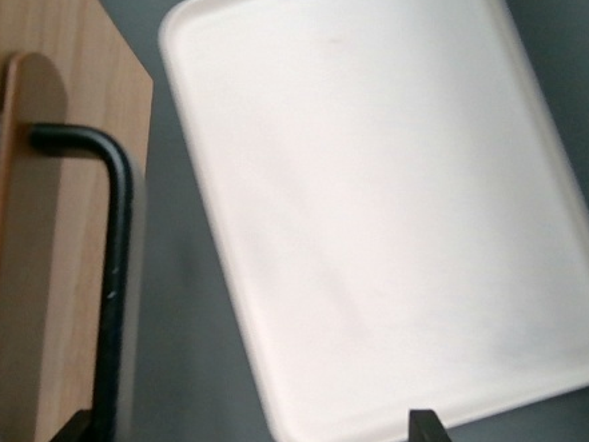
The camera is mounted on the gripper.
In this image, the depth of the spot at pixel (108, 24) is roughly 24.3 cm.
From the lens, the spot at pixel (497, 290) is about 39.5 cm away.
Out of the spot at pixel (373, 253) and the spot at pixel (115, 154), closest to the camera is the spot at pixel (115, 154).
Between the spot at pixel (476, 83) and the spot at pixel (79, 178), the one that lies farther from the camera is the spot at pixel (476, 83).
